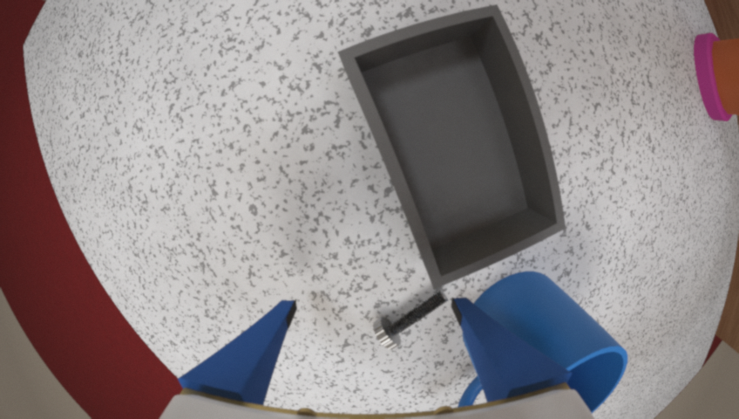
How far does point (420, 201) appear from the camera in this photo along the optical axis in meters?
0.14

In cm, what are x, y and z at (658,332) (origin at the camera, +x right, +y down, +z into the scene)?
(32.8, 13.9, 17.4)

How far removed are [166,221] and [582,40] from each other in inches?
10.89

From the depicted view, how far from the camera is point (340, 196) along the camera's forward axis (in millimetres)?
138

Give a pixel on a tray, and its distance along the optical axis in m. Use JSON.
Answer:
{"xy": [459, 139], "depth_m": 0.127}

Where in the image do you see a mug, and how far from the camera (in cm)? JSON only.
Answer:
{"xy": [554, 334], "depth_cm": 9.5}

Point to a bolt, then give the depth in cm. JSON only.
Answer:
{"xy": [394, 328], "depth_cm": 14.3}

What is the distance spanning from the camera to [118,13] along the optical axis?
10.4 centimetres

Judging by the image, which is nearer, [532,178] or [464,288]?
[532,178]

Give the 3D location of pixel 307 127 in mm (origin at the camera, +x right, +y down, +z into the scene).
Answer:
(-30, -40, 129)

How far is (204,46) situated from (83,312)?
1.98 m

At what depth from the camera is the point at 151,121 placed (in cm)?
12.6

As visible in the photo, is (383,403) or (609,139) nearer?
(609,139)

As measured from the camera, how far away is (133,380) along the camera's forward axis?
1.09 m

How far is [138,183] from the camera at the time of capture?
0.14 meters

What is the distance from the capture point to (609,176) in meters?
0.13

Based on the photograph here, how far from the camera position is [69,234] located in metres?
0.85

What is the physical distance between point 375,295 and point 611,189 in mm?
167

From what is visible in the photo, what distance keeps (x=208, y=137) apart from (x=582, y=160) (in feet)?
0.70
